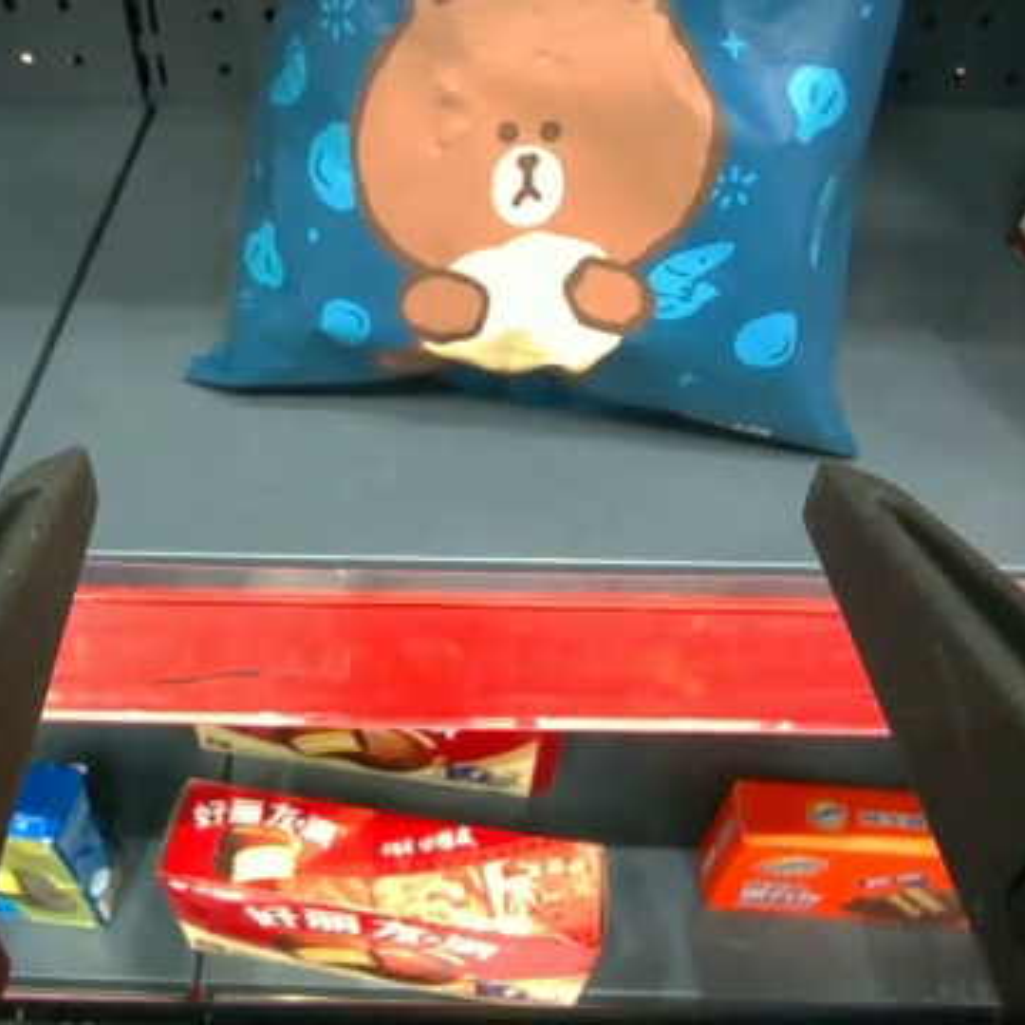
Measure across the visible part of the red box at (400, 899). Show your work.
Actual span ≈ 25.3 cm
Edges: (164, 863), (606, 932)
Span in pixels = √((606 - 164)² + (932 - 863)²) = 447 px
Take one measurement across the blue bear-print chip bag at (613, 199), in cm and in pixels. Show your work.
Actual span ≈ 16.1 cm
Edges: (254, 162), (851, 225)
Span in pixels = √((851 - 254)² + (225 - 162)²) = 600 px
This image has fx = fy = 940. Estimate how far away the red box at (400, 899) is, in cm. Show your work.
Distance = focal length × actual span / span in pixels = 940 × 25.3 / 447 = 53.2 cm
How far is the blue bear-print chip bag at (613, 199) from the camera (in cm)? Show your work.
Distance = focal length × actual span / span in pixels = 940 × 16.1 / 600 = 25.2 cm
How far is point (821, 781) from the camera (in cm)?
62.3
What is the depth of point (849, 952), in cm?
62.3
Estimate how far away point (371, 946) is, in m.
0.552
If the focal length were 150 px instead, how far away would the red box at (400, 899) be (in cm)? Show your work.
Distance = focal length × actual span / span in pixels = 150 × 25.3 / 447 = 8.5 cm
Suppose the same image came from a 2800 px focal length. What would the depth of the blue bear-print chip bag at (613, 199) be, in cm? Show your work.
Distance = focal length × actual span / span in pixels = 2800 × 16.1 / 600 = 75.1 cm
